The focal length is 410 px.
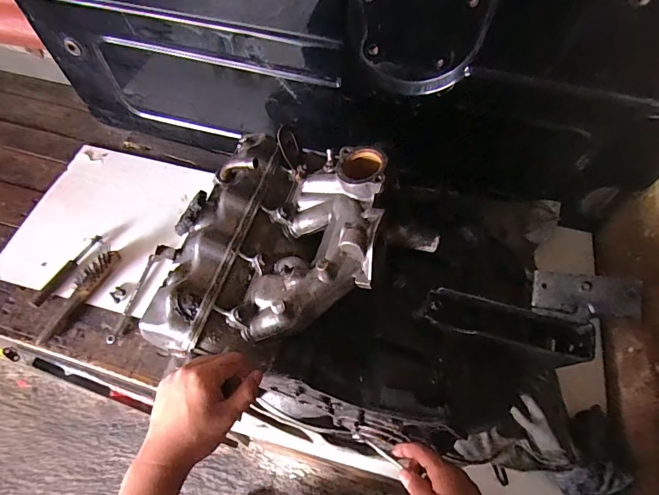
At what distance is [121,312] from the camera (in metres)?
0.761

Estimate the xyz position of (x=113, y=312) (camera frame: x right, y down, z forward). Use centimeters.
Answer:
(-40.6, 12.1, 76.1)

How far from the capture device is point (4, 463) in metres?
1.190

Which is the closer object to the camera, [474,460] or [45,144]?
[474,460]

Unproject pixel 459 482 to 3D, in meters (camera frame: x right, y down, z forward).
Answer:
(0.133, 0.242, 0.427)

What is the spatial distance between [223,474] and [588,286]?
113.8cm

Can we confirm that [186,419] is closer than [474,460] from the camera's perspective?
Yes

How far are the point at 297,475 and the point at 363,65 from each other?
1.108 meters

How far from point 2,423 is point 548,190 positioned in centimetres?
163.5

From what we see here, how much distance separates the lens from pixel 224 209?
0.517 meters

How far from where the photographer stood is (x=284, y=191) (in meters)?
0.551

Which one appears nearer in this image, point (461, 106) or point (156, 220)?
point (461, 106)

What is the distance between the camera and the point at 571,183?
764mm

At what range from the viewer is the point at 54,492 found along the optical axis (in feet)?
3.837

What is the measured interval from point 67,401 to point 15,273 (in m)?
0.687

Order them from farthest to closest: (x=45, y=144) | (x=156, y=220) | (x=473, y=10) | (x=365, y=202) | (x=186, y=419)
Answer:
(x=45, y=144) → (x=156, y=220) → (x=473, y=10) → (x=365, y=202) → (x=186, y=419)

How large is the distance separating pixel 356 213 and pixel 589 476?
50.7 cm

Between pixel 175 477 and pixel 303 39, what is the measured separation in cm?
62.1

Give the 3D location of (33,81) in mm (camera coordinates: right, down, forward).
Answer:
(-776, -435, 1058)

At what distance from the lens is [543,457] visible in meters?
0.620

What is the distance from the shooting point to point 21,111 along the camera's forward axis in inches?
39.67

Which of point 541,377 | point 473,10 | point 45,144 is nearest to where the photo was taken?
point 473,10

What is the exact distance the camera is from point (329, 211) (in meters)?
0.502
